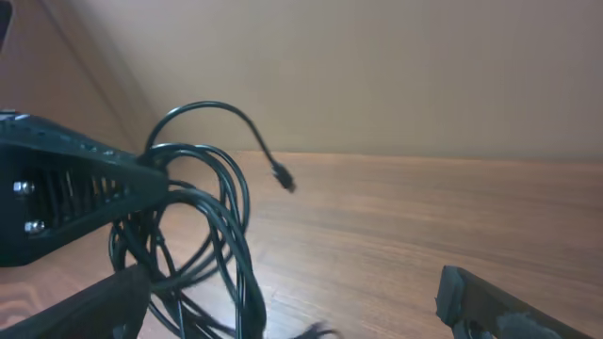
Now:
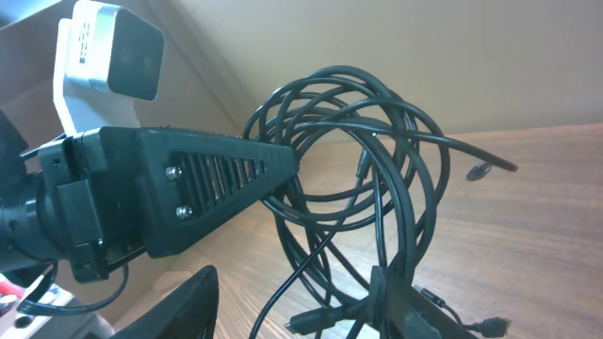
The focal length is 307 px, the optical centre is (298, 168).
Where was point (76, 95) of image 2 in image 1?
moved
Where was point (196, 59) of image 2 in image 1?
[72, 36]
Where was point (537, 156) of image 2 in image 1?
[391, 178]
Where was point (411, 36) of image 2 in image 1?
[304, 61]
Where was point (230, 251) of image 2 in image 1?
[92, 260]
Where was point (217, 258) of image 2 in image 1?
[73, 267]
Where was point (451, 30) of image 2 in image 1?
[337, 63]
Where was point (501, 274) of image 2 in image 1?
[357, 274]
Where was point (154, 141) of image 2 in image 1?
moved
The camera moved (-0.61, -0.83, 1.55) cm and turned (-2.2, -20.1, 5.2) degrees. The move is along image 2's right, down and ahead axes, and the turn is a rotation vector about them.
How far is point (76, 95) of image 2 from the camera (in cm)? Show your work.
Same point in image 1: it moved, so can't triangulate
Estimated depth ≈ 16.0 cm
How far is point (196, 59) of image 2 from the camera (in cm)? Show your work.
Same point in image 1: (72, 36)
Lens distortion: small
Corrected for the turn = (72, 36) rotated by (2.2, 20.1, -5.2) degrees = (197, 59)
Disparity in x = 197 - 196 = 1 px, too small to triangulate
Estimated depth ≈ 101.2 cm
